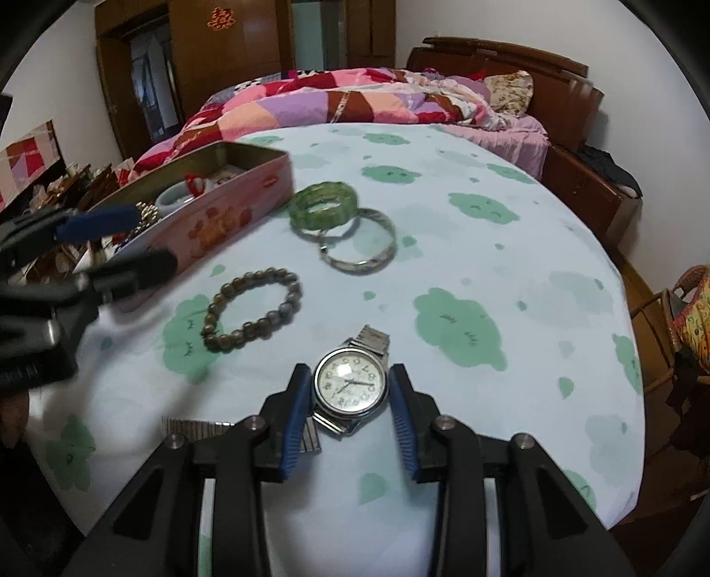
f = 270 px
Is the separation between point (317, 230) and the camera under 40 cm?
Yep
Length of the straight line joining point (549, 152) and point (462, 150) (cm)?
About 131.6 cm
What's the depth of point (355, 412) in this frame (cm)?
About 11.1 cm
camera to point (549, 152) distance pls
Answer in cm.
About 100.4 cm
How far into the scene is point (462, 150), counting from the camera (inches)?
About 12.5 in
